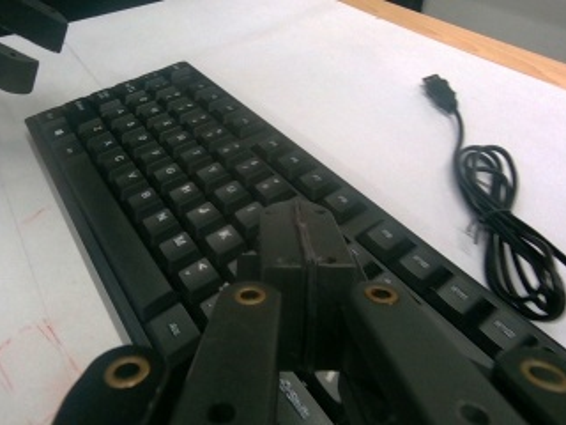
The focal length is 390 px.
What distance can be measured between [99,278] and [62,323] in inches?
1.00

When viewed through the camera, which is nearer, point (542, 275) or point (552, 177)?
point (542, 275)

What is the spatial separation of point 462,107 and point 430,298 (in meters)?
0.194

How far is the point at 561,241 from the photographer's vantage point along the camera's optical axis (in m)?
0.209

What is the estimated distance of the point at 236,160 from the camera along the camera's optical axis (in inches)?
8.43

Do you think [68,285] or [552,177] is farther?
[552,177]

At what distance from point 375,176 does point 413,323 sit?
0.600ft

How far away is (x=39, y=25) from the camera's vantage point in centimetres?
24.6

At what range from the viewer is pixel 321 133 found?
0.267m

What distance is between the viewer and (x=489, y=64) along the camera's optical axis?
0.343 metres

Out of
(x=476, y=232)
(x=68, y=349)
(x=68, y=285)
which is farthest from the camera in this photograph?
(x=476, y=232)

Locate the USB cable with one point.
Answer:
(503, 239)

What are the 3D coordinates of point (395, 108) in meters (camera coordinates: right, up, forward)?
(0.083, 0.077, 0.292)

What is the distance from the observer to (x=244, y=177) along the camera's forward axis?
202mm

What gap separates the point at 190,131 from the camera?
0.237m

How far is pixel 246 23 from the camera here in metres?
0.398

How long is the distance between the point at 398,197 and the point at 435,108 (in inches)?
4.18

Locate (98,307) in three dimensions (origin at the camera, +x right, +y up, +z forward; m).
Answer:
(-0.085, -0.043, 0.171)
